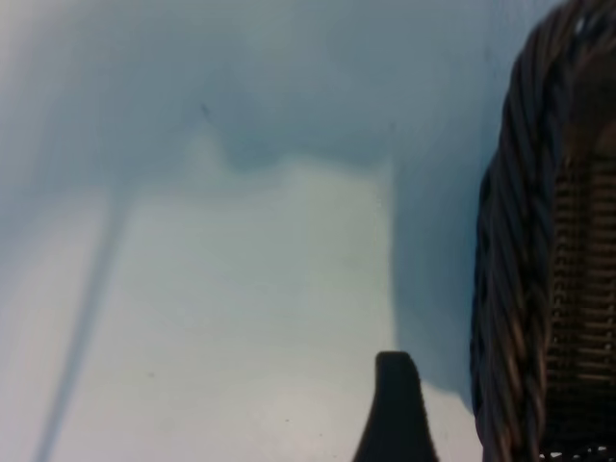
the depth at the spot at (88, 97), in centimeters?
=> 23.7 centimeters
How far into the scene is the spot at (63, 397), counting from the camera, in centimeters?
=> 24.5 centimeters
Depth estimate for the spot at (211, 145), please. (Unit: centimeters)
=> 24.1 centimeters
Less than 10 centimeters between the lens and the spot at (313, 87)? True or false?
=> False
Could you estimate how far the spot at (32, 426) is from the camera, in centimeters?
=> 24.6 centimeters
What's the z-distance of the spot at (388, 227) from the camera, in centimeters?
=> 24.8 centimeters
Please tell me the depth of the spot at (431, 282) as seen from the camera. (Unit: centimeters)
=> 25.1 centimeters
